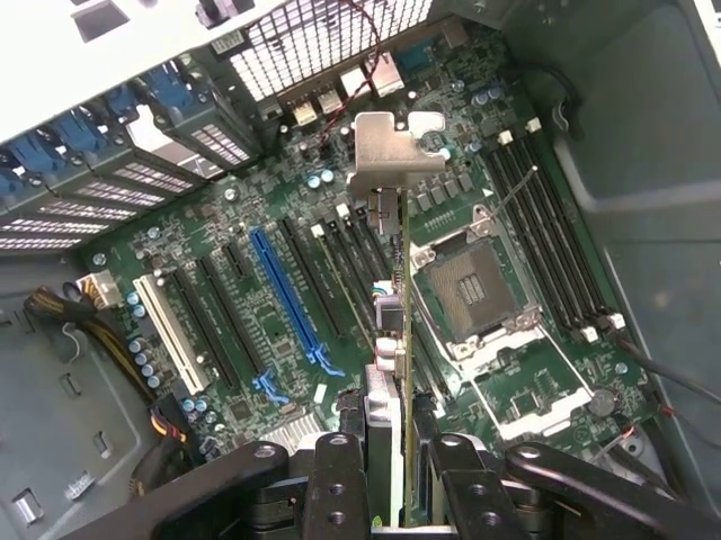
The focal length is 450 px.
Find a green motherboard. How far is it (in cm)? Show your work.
Position in the image: (196, 241)
Edge pixels: (194, 427), (574, 204)
Size in pixels = sqrt((574 - 194)**2 + (427 - 204)**2) = 441 px
Physical size ~ 30.5 cm
Distance = focal length * physical size / size in pixels = 450 * 30.5 / 441 = 31.1 cm
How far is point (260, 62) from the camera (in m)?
0.216
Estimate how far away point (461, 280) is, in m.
0.305
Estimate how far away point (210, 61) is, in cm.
19.3
